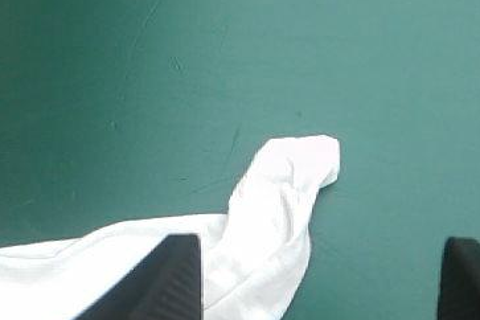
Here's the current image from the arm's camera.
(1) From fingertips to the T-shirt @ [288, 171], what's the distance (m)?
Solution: The gap is 0.231 meters.
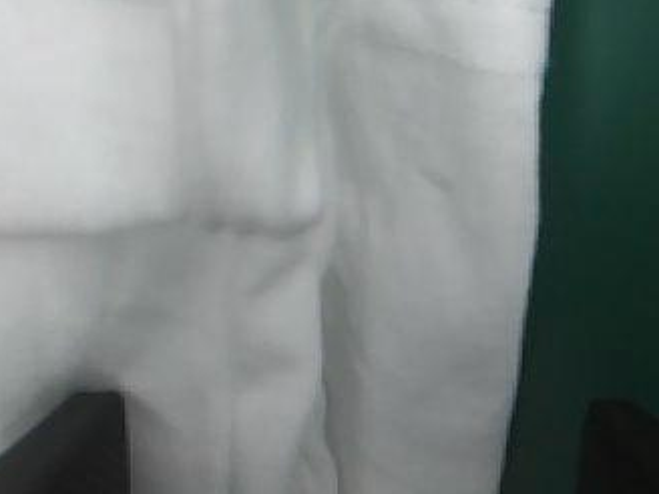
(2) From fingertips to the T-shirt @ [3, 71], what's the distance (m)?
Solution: The gap is 0.062 meters.
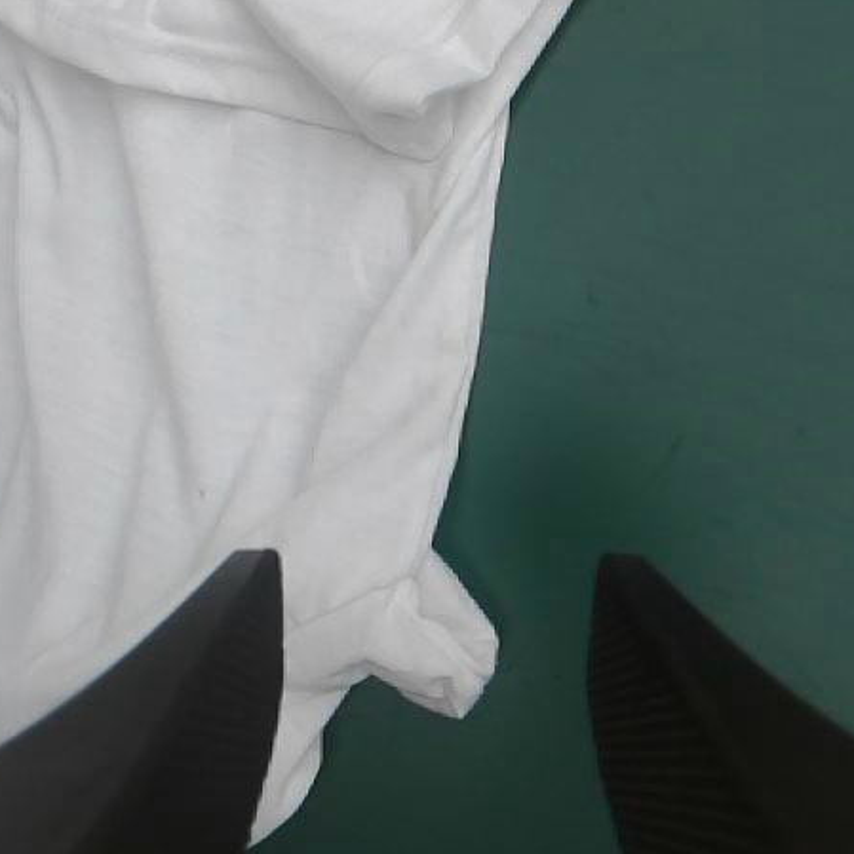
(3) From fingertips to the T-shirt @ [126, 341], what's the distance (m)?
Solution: The gap is 0.225 meters.
